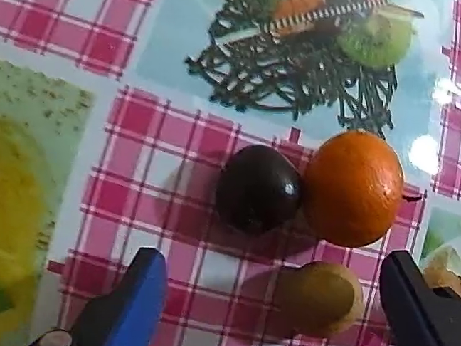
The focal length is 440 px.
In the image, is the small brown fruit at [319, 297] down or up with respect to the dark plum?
Down
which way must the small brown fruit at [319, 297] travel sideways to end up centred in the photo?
Left
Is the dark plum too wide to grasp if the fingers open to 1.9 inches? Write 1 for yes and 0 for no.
0
